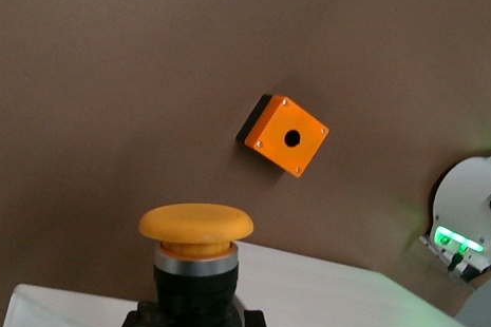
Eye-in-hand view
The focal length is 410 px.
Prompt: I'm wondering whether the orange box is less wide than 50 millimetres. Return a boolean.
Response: false

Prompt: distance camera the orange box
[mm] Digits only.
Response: 488

